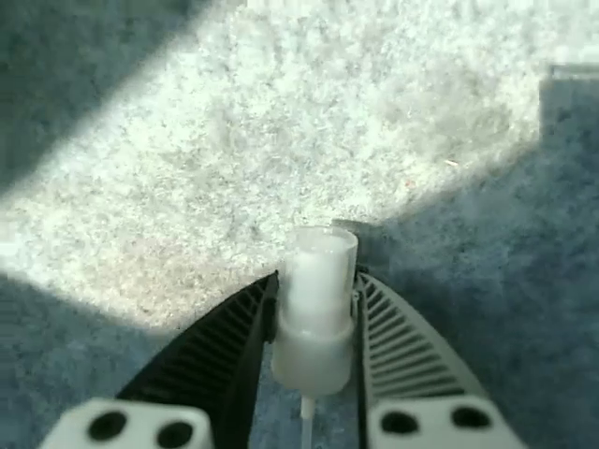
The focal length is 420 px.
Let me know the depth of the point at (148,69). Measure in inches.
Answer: About 4.6 in.
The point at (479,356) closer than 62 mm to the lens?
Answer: No.
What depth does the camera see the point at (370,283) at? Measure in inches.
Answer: About 4.8 in.
